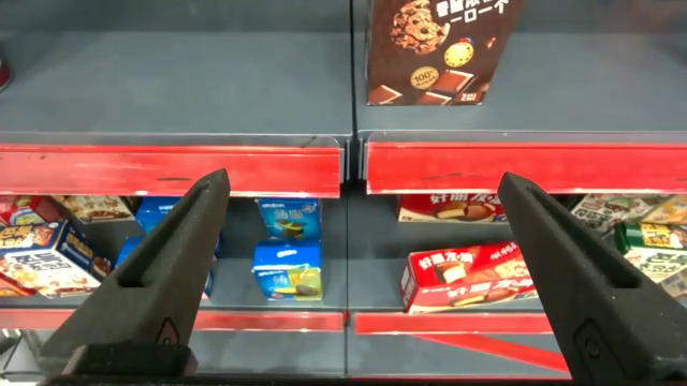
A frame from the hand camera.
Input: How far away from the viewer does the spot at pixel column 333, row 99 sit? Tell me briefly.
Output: Close to 29.7 centimetres.
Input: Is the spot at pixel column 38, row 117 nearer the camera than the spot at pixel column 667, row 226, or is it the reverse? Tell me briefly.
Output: The spot at pixel column 38, row 117 is closest.
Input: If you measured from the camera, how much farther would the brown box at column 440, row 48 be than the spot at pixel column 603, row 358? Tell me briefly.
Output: Around 16.6 centimetres deeper.
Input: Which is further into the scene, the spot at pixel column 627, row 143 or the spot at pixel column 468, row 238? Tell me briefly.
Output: It's the spot at pixel column 468, row 238.
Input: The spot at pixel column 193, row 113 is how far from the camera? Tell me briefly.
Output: Roughly 28.3 centimetres.
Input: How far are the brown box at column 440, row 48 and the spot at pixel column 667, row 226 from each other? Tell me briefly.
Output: ~50.4 centimetres
